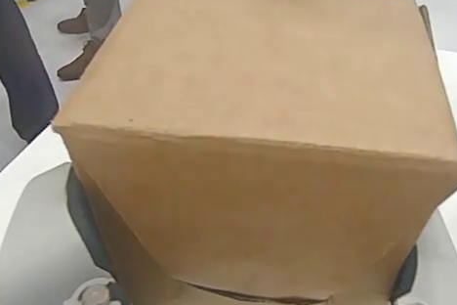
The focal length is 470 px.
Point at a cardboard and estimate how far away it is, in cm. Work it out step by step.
Position in the image: (265, 151)
Edges: (68, 149), (455, 189)
Span in the image = sqrt((455 - 68)^2 + (189 - 149)^2) = 389 px
Actual span: about 7.5 cm
Distance from the camera = focal length * actual span / span in the image = 470 * 7.5 / 389 = 9.1 cm
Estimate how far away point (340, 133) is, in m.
0.088
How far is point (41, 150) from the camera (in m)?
0.470
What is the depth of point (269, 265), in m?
0.110
